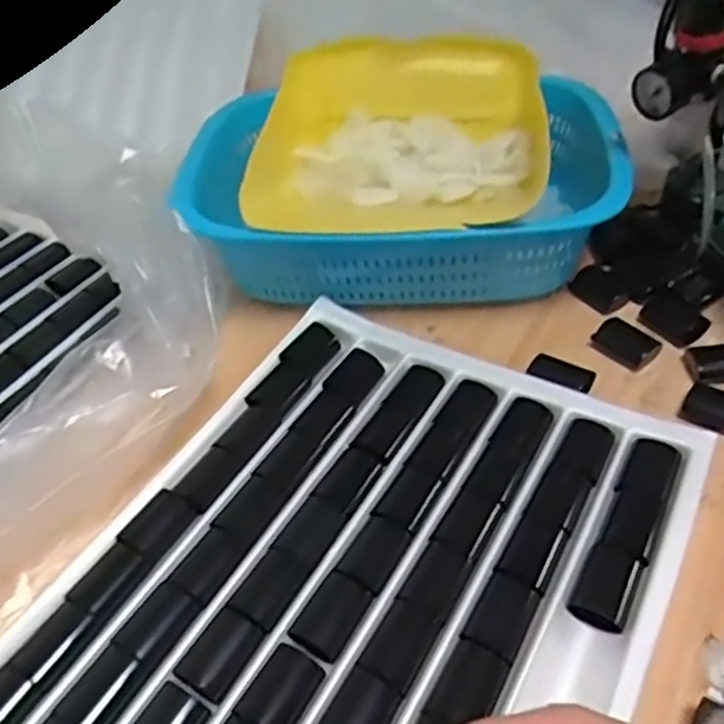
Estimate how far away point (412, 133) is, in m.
0.712
